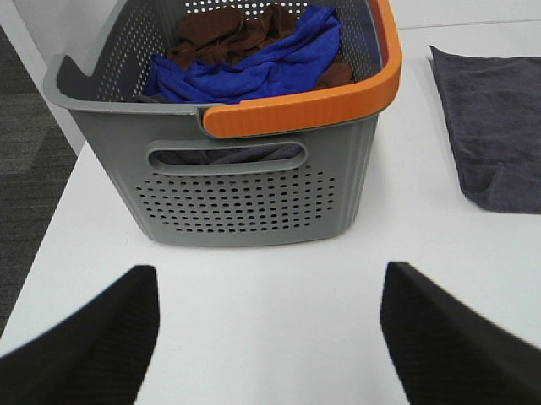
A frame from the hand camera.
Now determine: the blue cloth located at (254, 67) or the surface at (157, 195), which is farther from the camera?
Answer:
The blue cloth located at (254, 67)
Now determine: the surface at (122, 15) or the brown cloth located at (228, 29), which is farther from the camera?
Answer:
The brown cloth located at (228, 29)
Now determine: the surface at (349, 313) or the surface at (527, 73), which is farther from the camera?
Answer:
The surface at (527, 73)
